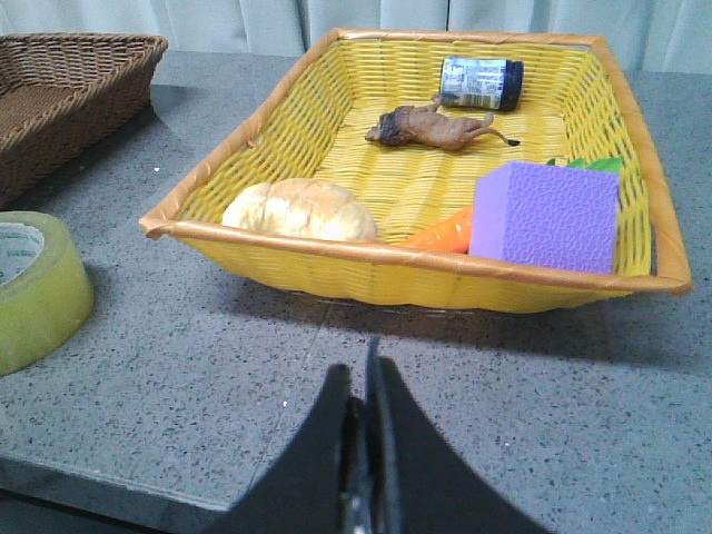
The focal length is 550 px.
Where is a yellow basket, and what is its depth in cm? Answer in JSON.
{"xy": [576, 111], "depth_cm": 51.2}
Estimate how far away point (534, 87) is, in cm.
56.6
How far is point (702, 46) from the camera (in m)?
0.644
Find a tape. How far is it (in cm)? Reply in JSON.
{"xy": [46, 288], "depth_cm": 32.3}
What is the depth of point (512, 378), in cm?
30.3
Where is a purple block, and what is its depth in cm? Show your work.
Pixel: (547, 216)
Opposite edges: (475, 206), (615, 224)
Span in the image = sqrt((615 - 475)^2 + (224 - 206)^2) = 141 px
True span ≈ 7.9 cm
Depth = focal length * true span / span in the image = 550 * 7.9 / 141 = 30.8 cm
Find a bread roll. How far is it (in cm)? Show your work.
Pixel: (293, 206)
Opposite edges: (234, 200), (370, 214)
Span in the image = sqrt((370 - 234)^2 + (214 - 200)^2) = 137 px
True span ≈ 8.7 cm
Depth = focal length * true span / span in the image = 550 * 8.7 / 137 = 34.9 cm
